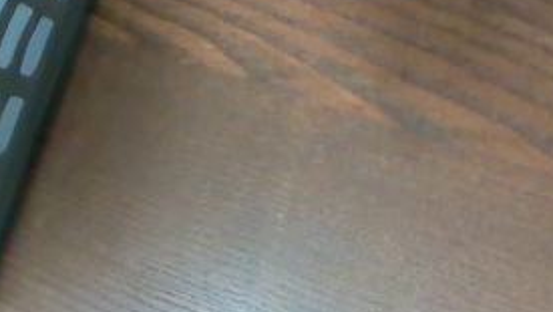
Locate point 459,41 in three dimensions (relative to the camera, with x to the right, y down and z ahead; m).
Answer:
(0.087, -0.054, 0.309)

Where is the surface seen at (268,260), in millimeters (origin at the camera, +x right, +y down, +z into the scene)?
(-4, 51, 317)

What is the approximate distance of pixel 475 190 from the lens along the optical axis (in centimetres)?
30.3

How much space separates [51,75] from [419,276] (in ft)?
0.68

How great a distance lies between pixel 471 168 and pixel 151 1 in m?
0.18

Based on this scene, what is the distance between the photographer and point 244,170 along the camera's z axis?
32.2 centimetres

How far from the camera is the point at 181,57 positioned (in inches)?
13.03

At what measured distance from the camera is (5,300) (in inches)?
13.30

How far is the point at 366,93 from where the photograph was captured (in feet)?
1.03

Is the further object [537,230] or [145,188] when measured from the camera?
[145,188]

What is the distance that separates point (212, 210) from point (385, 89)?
10.3cm

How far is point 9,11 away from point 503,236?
0.24 meters

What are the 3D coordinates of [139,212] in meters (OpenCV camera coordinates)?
(-0.068, 0.028, 0.329)

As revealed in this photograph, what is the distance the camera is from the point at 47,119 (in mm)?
340

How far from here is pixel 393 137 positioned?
31.1cm

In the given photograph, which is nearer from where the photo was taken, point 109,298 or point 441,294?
point 441,294

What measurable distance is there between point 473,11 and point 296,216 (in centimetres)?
12.9

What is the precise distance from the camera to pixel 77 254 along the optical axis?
1.093 feet

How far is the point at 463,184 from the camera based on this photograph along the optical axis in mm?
304

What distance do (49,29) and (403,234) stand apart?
7.59 inches

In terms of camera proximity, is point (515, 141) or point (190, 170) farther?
point (190, 170)
